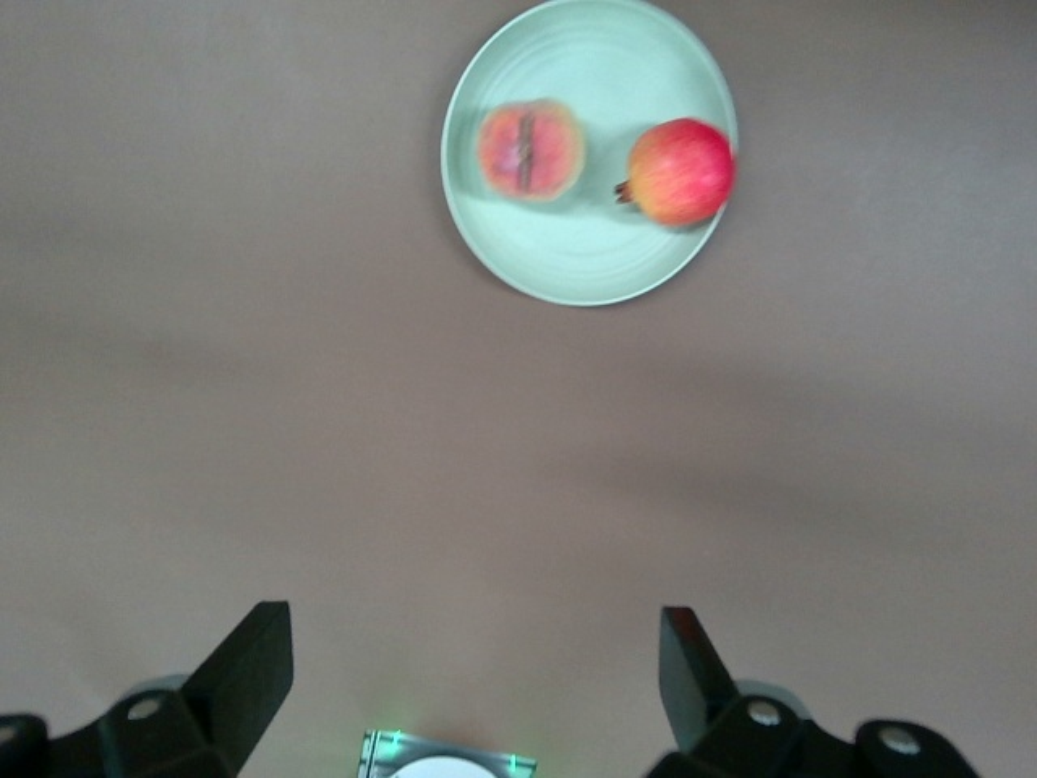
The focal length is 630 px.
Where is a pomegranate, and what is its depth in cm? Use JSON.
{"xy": [678, 182], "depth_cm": 44.0}
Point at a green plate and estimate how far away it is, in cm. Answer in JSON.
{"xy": [621, 60], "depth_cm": 48.0}
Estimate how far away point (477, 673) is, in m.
0.667
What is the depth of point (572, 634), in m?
0.649
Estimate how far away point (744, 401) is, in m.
0.566
